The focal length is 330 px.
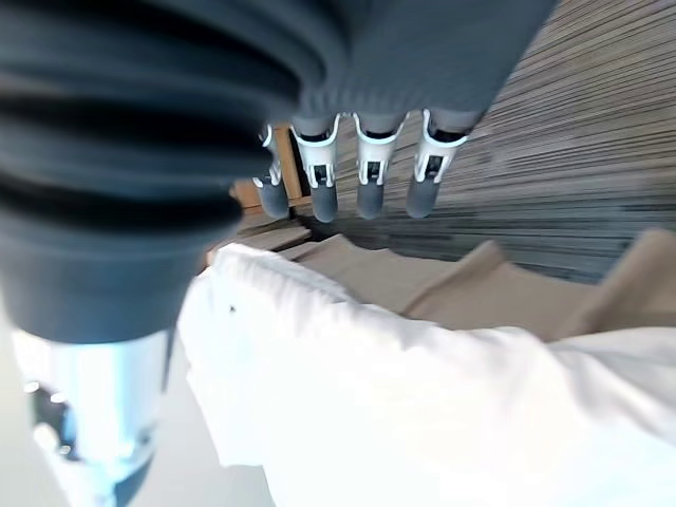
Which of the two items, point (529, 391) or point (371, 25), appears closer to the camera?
point (371, 25)

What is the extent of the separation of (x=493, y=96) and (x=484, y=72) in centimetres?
1.2

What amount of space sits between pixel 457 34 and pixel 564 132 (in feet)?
2.38

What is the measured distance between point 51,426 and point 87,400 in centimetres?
1.8

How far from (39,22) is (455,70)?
0.07m

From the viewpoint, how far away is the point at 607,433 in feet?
0.77

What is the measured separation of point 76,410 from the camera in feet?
0.28

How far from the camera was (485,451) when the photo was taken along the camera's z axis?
262 mm

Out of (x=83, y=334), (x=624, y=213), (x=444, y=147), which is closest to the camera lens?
(x=83, y=334)

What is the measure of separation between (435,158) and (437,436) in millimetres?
252

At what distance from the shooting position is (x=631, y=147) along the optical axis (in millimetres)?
525

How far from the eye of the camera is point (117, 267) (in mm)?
61

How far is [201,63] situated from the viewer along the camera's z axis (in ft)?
0.15

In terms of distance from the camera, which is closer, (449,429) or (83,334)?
(83,334)

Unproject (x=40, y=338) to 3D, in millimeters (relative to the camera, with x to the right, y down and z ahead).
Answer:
(-61, 15, 73)

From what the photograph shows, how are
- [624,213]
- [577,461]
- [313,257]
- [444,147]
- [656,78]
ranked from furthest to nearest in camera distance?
1. [313,257]
2. [624,213]
3. [656,78]
4. [577,461]
5. [444,147]

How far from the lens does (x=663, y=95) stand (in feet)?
1.54

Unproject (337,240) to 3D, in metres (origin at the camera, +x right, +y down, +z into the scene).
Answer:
(0.047, -0.087, 0.953)

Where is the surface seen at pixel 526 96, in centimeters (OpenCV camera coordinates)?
(40.0, -33.9, 64.6)

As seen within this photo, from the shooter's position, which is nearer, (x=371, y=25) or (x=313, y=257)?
(x=371, y=25)

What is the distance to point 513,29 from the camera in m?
0.06

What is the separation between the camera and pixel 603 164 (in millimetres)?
566

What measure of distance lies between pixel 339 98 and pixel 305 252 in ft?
2.82
